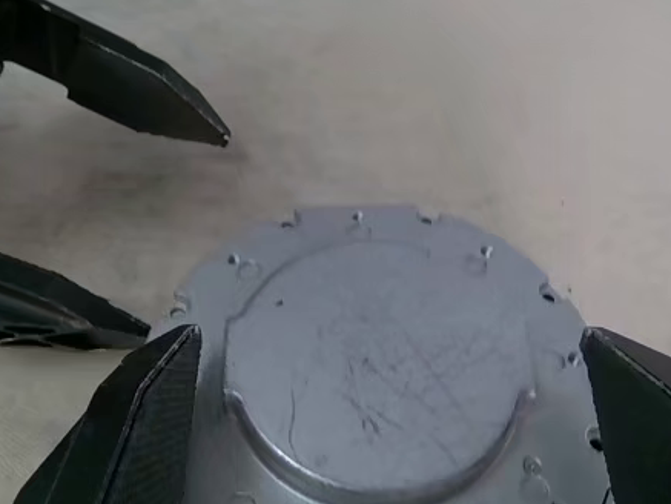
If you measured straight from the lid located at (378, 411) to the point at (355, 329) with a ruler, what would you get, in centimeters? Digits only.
1.6

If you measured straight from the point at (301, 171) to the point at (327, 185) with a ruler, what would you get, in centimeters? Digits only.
1.0

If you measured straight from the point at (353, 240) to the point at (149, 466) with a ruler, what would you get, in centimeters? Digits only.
6.4

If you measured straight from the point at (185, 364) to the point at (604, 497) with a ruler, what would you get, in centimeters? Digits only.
7.1

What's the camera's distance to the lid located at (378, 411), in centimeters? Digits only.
10.1

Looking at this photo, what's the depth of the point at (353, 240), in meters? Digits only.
0.125

